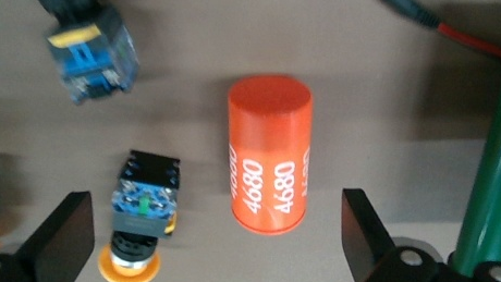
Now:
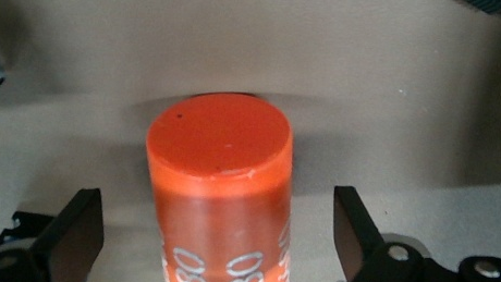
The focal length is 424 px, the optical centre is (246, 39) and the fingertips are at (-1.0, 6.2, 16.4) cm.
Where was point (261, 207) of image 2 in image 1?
[295, 135]
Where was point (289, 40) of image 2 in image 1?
[310, 43]
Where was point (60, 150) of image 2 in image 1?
[165, 109]
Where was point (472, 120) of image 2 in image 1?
[422, 96]
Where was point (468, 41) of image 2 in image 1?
[418, 44]
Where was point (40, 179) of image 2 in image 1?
[150, 128]
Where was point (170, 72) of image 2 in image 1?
[238, 61]
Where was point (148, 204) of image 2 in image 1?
[214, 147]
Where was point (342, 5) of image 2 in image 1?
[342, 24]
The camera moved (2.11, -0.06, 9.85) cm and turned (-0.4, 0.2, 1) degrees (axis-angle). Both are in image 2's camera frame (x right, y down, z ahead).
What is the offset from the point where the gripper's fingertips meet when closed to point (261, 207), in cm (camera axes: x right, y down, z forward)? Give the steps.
In image 1: (295, 135)
Lens distortion: small
With the camera's turn undone = (295, 135) rotated by (0.4, -0.2, -1) degrees = (295, 131)
Parallax in y = 131 − 207 = -76 px
Pixels from centre = 131 − 39 = 92 px
Depth = (focal length × move down − pixels from centre × move ahead) / parallax = (424 × (-0.06) − 92 × 9.85) / (-76) = (-25.44 − 906.2) / (-76) = -931.64 / (-76) = 12.3 cm
Right of the camera = (x − centre x) × depth / focal length = (261 − 246) × 12.3 / 424 = 0.4 cm
Down from the camera = (y − centre y) × depth / focal length = (207 − 39) × 12.3 / 424 = 4.9 cm
From the fingertips = (right, down, depth) − fingertips = (0.4, 4.9, 12.3) − (-1.0, 6.2, 16.4) = (1.4, -1.3, -4.1) cm
Between the fingers? maybe
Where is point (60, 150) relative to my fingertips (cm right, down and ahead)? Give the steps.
In image 1: (165, 109)
Lens distortion: small
With the camera's turn undone = (165, 109) rotated by (0.4, -0.2, -1) degrees = (165, 107)
Parallax in x = 165 − 60 = 105 px
Pixels from centre = 165 − 246 = -81 px
Depth = (focal length × move right − pixels from centre × move ahead) / parallax = (424 × 2.11 − (-81) × 9.85) / 105 = (894.64 − (-797.85)) / 105 = 1692.49 / 105 = 16.1 cm
Right of the camera = (x − centre x) × depth / focal length = (60 − 246) × 16.1 / 424 = -7.1 cm
Down from the camera = (y − centre y) × depth / focal length = (150 − 39) × 16.1 / 424 = 4.2 cm
From the fingertips = (right, down, depth) − fingertips = (-7.1, 4.2, 16.1) − (-1.0, 6.2, 16.4) = (-6.1, -2.0, -0.3) cm
Between the fingers? no
